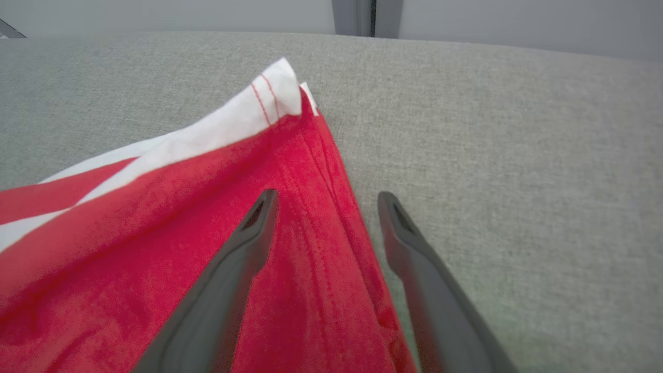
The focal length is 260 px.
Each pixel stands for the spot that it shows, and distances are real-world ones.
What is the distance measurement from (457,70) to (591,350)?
13.7cm

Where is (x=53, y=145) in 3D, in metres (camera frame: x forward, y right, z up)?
(0.146, -0.168, 0.023)

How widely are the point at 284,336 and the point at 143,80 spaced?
0.582 feet

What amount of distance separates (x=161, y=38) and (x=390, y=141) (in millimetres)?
189

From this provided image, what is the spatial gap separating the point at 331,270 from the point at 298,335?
0.027m

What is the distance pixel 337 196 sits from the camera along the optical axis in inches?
4.49

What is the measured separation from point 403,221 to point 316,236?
0.122 ft

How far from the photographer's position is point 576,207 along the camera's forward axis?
103 millimetres

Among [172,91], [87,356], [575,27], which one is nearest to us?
[87,356]

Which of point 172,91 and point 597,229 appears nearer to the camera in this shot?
point 597,229

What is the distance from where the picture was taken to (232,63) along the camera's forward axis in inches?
6.33

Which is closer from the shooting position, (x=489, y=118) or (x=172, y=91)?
(x=489, y=118)

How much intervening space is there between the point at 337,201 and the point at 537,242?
8.2 centimetres

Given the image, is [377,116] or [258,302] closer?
[258,302]

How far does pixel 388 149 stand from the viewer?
0.398 feet

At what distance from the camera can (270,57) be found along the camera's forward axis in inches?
6.34

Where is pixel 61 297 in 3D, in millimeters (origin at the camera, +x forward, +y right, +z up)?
(105, -118, -51)

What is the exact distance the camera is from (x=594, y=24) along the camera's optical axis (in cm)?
32.3

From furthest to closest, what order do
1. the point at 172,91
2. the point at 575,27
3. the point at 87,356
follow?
the point at 575,27 > the point at 172,91 > the point at 87,356

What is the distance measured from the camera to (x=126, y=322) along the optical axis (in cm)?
10.0

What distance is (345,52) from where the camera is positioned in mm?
157

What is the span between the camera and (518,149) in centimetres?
11.5

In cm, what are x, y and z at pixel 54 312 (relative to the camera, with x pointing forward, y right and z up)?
(10.3, -12.0, -5.6)
